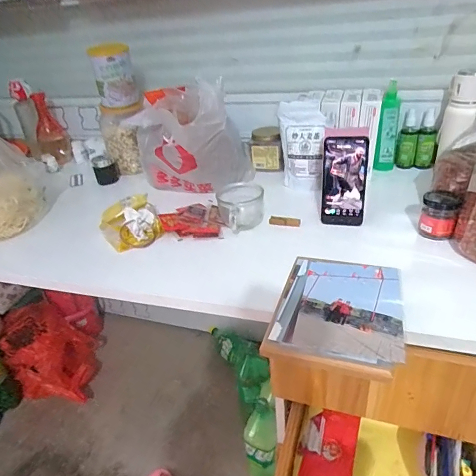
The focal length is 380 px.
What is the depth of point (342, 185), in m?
0.70
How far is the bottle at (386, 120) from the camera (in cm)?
88.8
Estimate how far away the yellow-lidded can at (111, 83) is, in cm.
95.4
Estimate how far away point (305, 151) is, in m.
0.83
